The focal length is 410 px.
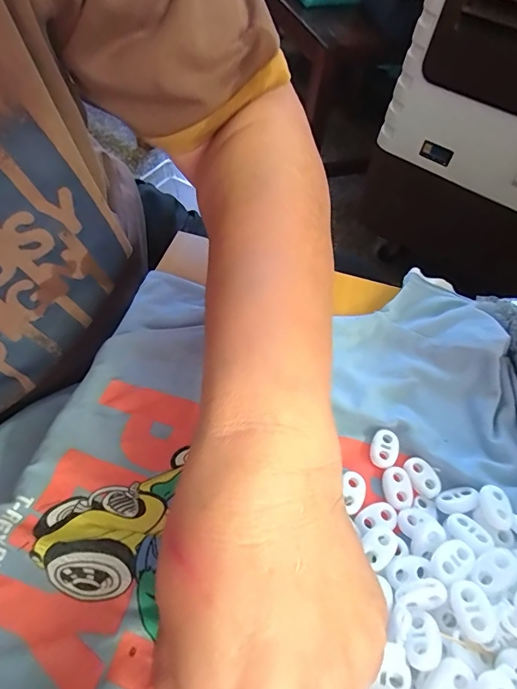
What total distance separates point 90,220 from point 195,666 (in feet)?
0.723

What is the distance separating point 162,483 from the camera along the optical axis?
0.217 metres

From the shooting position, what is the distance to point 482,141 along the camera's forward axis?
71.3cm

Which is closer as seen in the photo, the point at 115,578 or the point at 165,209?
the point at 115,578

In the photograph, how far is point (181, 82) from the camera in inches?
7.88

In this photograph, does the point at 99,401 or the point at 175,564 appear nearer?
the point at 175,564

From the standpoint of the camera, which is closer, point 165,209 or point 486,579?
point 486,579

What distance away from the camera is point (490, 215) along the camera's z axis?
77.9 centimetres

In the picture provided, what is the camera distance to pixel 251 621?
0.119 meters

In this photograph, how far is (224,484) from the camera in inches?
5.19

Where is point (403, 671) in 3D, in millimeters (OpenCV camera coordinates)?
(58, 131, 164)

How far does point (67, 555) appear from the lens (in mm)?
187

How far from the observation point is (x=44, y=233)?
227mm

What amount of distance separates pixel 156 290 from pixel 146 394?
82 millimetres

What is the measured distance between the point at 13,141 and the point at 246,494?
191mm

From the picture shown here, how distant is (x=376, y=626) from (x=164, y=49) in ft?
0.823

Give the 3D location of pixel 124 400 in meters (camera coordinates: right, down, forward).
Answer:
(-0.079, 0.033, 0.240)

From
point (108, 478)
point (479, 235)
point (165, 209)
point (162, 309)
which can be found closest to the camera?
point (108, 478)

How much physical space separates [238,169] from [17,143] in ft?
0.342

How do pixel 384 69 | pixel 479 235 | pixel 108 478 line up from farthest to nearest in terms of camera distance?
pixel 384 69 → pixel 479 235 → pixel 108 478

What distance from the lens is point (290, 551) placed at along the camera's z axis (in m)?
0.129

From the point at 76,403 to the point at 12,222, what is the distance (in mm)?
103

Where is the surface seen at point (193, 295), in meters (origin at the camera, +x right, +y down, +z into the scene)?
(-0.046, -0.034, 0.288)
